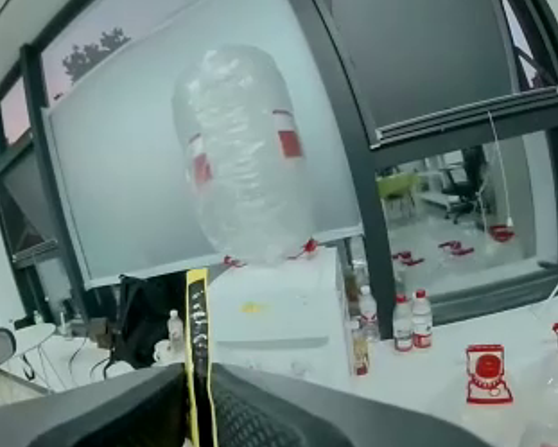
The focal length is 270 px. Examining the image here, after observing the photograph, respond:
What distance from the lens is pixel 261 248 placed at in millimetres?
551

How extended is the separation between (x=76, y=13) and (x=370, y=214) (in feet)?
7.209

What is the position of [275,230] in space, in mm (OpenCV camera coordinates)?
(-6, 14, 532)

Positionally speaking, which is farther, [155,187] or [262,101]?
[155,187]

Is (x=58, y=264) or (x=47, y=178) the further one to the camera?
(x=58, y=264)

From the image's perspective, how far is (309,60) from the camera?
106.7 cm

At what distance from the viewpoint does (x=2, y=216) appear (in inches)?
61.97

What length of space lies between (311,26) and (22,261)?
2627 millimetres

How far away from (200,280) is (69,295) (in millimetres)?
2214

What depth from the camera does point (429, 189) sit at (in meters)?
1.303

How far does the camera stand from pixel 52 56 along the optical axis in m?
1.329

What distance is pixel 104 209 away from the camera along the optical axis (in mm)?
1391

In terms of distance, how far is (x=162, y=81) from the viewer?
1209 millimetres

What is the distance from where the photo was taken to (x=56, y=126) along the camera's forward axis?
1.388 m

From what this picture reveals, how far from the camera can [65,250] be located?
140.0cm

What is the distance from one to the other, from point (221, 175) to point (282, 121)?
175mm

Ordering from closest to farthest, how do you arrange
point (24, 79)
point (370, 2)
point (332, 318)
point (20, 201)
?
1. point (332, 318)
2. point (370, 2)
3. point (24, 79)
4. point (20, 201)

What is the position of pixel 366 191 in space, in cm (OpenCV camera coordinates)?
(32.9, -11.8, 103.7)

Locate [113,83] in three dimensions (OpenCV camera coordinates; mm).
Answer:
(-904, -842, 1261)

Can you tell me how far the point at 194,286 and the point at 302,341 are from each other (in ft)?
1.694

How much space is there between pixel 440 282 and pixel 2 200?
10.916 feet

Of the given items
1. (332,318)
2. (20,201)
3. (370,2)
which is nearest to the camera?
(332,318)

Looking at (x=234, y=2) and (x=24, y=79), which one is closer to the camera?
(x=234, y=2)
